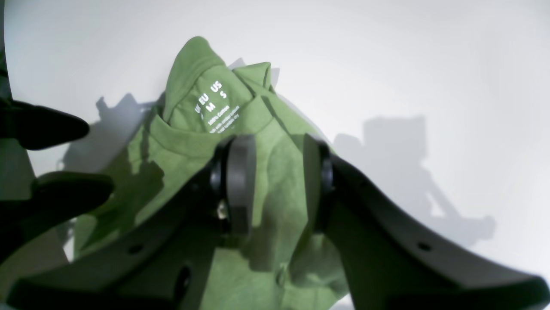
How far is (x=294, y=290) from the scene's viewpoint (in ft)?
0.624

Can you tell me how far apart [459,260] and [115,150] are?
32.2cm

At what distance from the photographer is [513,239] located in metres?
0.158

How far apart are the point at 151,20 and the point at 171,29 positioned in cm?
3.6

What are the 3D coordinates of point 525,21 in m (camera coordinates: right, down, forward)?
(0.194, -0.104, 0.178)

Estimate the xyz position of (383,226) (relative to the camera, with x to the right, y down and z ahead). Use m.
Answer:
(0.028, 0.018, 0.060)

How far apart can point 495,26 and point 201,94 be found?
0.255m

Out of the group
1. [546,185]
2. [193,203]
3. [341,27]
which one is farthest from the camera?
[341,27]

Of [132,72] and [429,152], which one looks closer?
[429,152]

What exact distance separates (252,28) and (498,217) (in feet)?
0.876

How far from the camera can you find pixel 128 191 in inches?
9.93

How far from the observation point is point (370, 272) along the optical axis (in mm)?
65

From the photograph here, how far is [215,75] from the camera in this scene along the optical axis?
0.739 ft

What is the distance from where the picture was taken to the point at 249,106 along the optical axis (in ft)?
0.717

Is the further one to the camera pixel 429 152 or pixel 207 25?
pixel 207 25

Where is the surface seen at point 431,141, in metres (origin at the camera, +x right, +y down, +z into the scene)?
(0.122, -0.011, 0.184)

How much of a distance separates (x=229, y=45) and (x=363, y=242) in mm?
246

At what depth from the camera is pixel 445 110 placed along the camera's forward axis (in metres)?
0.185

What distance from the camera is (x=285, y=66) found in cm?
23.1

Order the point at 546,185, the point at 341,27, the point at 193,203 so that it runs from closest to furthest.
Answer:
the point at 193,203 < the point at 546,185 < the point at 341,27

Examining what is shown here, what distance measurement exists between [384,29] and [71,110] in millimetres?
383

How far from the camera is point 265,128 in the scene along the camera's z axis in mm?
217
